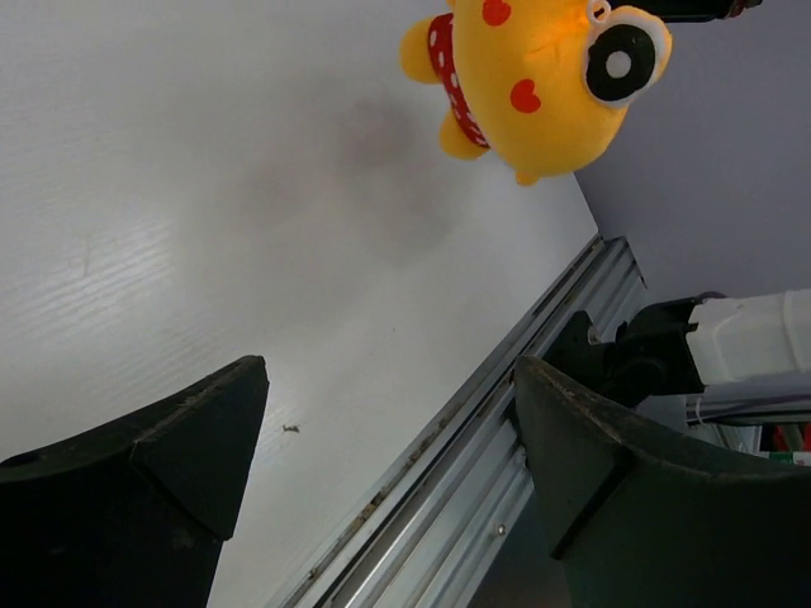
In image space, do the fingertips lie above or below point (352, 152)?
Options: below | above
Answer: below
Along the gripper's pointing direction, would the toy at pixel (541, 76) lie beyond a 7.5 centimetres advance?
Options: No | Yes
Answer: Yes
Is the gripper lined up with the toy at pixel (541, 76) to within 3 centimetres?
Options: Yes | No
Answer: No
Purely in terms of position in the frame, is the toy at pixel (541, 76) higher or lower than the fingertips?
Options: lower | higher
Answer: higher
